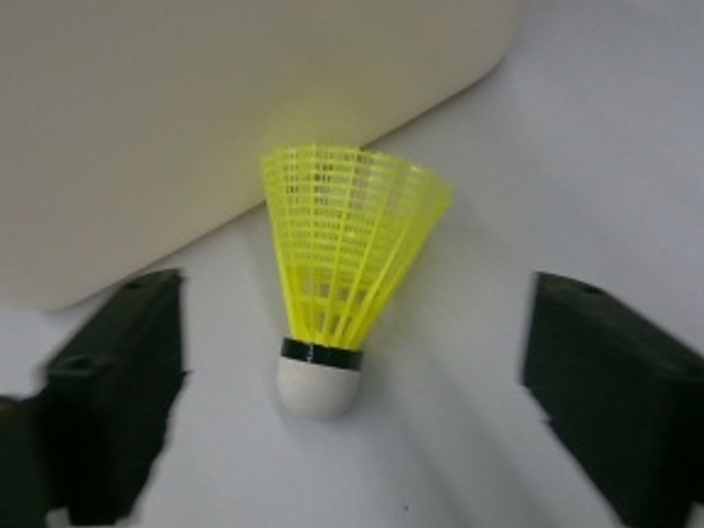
Question: Is the point at x=517, y=270 less than 50 centimeters from the camera?
Answer: Yes

Question: Is the point at x=221, y=429 nearer to the point the photo was taken from than the point at x=551, y=372?
Answer: No

Question: How far into the scene is the point at x=649, y=6, counting from the camera? Answer in cm. Leave out the unit.
Answer: 24.5

Question: How far off is the point at x=641, y=130 from whoever took this picture? Answer in cm. Leave out the unit.
Answer: 21.7

